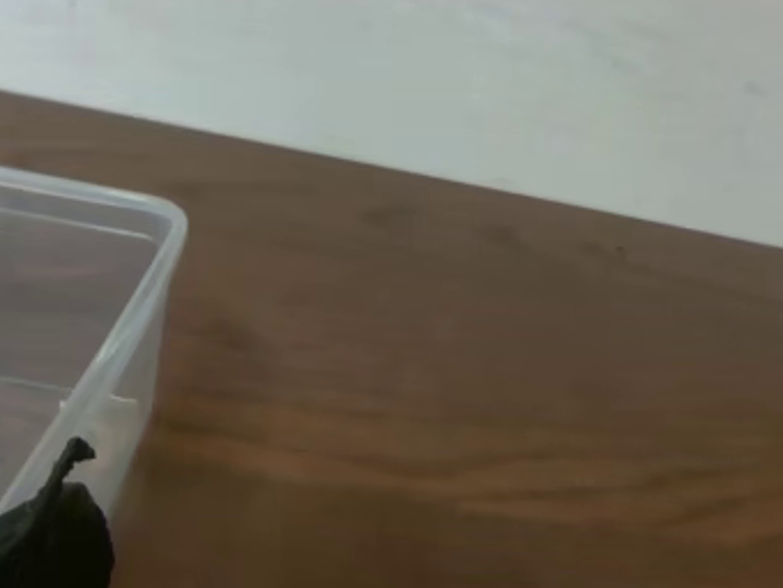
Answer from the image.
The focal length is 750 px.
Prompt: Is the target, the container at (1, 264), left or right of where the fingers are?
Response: left

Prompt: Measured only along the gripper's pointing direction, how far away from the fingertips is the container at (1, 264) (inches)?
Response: 7.9

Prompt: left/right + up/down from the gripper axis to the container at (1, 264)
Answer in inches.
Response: left: 7.3, then down: 2.0

